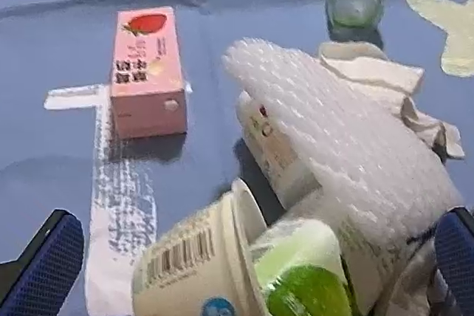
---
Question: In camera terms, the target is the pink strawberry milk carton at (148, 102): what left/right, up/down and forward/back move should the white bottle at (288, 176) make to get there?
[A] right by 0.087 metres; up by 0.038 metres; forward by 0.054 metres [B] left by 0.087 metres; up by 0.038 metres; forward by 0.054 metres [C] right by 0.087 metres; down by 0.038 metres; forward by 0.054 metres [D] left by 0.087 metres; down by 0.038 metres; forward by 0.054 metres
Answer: B

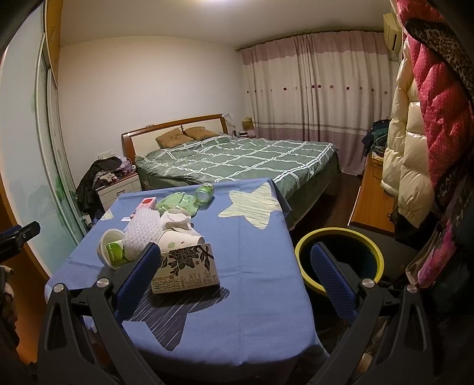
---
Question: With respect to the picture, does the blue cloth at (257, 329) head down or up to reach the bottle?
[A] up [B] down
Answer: A

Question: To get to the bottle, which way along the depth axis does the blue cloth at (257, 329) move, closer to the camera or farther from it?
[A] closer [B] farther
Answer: B

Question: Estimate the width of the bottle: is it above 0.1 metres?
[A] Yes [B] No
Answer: B

